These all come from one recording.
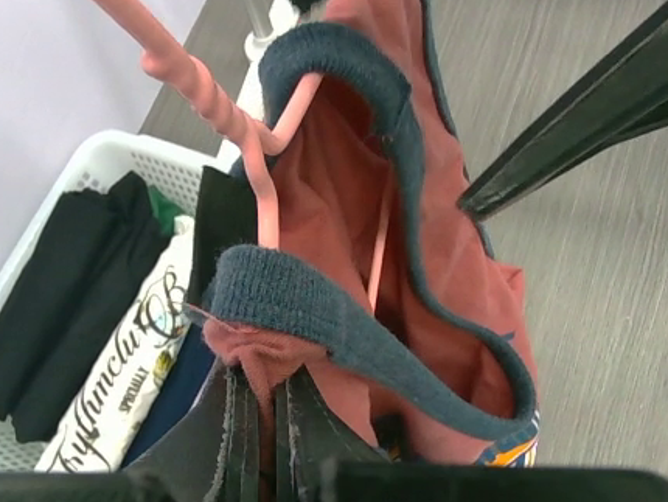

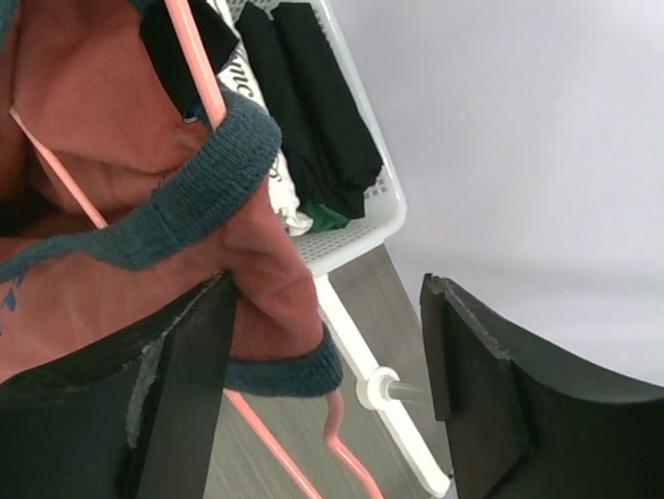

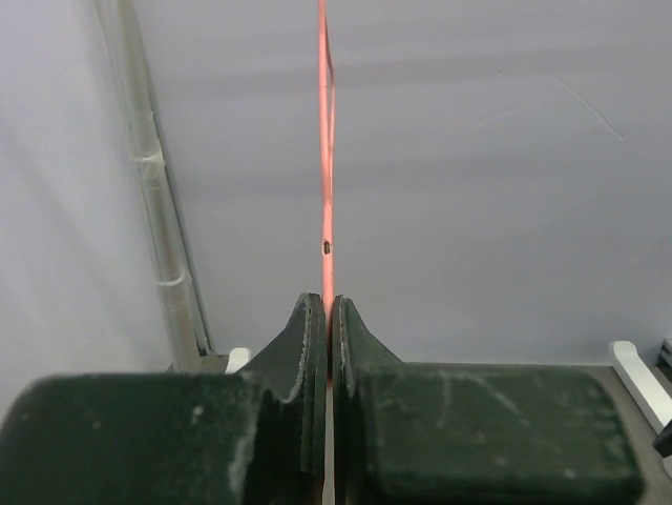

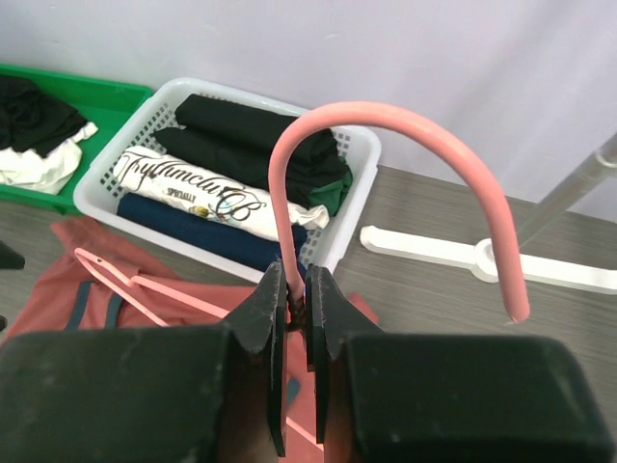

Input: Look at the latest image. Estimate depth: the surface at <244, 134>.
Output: That's 52 centimeters.
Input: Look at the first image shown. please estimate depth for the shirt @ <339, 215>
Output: About 20 centimeters.
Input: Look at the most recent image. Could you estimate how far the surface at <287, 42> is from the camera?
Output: Around 49 centimeters.
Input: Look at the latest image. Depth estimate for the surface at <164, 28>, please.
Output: About 53 centimeters from the camera.
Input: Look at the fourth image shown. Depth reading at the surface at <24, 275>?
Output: That's 53 centimeters.
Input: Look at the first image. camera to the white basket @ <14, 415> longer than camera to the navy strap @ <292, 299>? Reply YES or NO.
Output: YES
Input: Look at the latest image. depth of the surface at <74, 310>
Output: It's about 49 centimeters away.
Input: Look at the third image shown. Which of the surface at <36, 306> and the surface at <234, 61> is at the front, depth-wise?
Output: The surface at <36, 306> is closer to the camera.
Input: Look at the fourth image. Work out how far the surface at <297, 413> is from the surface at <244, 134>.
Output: About 36 centimeters, straight-line.
